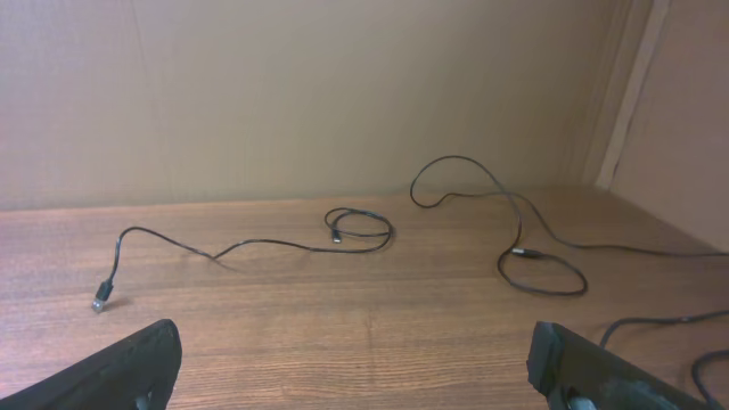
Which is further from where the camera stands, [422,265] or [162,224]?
[162,224]

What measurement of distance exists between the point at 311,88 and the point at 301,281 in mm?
305

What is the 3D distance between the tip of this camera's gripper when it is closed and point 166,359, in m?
0.047

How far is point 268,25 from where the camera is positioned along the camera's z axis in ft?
1.726

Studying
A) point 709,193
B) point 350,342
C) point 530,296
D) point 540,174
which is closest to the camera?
point 350,342

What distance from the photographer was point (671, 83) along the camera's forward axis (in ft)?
1.834

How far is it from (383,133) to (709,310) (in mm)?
461

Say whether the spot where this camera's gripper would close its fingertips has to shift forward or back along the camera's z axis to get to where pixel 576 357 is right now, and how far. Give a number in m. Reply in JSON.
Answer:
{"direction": "back", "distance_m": 0.017}

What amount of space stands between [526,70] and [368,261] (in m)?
0.412

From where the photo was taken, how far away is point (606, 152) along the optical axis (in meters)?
0.674

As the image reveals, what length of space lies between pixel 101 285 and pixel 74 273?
0.282ft

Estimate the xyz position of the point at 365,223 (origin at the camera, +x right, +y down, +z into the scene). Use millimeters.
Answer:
(6, 29, 553)

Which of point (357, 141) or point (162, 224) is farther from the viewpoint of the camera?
point (357, 141)

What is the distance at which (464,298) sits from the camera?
1.309 feet

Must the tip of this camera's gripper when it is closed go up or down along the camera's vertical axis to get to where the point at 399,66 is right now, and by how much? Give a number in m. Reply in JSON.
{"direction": "up", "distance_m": 0.248}

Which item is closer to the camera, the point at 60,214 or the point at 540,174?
the point at 60,214

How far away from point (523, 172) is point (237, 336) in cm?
56.0

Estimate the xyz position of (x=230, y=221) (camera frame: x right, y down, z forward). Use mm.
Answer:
(-196, 26, 554)

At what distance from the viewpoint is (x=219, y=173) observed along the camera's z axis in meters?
0.610

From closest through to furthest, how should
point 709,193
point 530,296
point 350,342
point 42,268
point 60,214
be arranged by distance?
1. point 350,342
2. point 530,296
3. point 42,268
4. point 709,193
5. point 60,214

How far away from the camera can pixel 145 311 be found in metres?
0.378

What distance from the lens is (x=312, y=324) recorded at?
0.364 meters

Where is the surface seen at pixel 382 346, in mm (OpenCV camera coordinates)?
(19, 130, 337)

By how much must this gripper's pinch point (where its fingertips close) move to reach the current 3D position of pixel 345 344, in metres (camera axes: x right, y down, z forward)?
(-0.014, 0.094, 0.245)

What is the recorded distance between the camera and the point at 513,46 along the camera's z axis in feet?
1.898

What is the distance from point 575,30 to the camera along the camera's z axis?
0.579 metres

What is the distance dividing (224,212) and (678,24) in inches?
29.30
